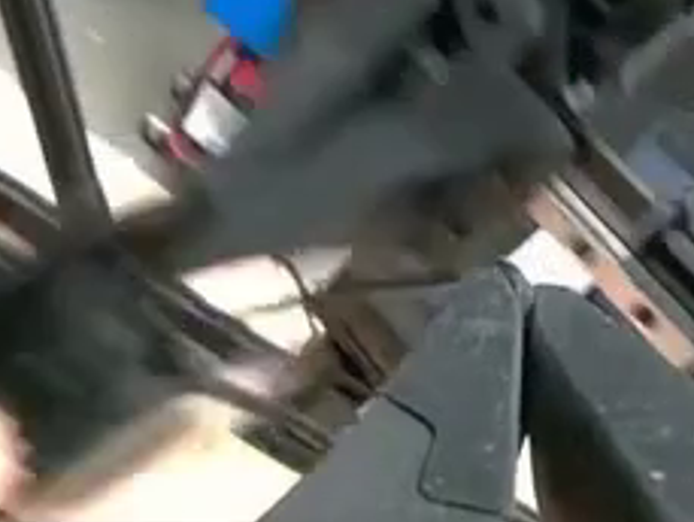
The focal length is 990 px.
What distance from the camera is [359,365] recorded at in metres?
0.60

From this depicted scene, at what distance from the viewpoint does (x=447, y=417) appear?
7.3 cm

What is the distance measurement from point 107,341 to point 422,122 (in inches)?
2.93

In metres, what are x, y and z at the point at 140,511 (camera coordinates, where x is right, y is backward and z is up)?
(-0.107, -0.545, -0.130)

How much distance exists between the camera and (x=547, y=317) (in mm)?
94

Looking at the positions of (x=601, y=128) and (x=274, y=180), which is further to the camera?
(x=601, y=128)

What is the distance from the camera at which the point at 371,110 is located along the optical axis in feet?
0.67

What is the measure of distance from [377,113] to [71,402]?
0.08m

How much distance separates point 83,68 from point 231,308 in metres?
1.59

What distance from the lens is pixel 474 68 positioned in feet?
0.64

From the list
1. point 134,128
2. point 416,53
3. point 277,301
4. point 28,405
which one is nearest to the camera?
point 28,405

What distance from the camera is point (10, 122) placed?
674mm

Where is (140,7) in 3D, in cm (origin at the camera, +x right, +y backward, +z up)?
(-52.0, -248.3, 64.6)

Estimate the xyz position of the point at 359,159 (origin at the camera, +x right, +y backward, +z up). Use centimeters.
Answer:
(0.3, -18.9, 2.0)

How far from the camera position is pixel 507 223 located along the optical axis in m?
0.20

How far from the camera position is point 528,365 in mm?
90

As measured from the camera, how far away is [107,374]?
159 mm

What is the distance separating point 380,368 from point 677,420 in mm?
517

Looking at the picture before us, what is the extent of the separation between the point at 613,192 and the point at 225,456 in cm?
44.1

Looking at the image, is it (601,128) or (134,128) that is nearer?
(601,128)

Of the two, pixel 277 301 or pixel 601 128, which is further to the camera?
pixel 277 301

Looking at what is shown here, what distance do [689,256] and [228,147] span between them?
0.10 m

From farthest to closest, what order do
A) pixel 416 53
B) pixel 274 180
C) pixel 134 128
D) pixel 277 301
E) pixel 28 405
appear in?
pixel 134 128
pixel 277 301
pixel 416 53
pixel 274 180
pixel 28 405
